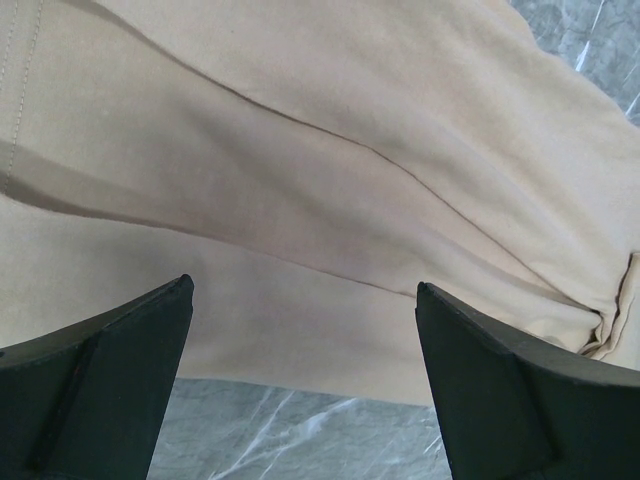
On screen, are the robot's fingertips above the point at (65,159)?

No.

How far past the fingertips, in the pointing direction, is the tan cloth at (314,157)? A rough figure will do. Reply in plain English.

0.07 m ahead.

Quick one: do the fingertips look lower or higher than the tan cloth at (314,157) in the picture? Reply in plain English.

The fingertips are lower in the picture.

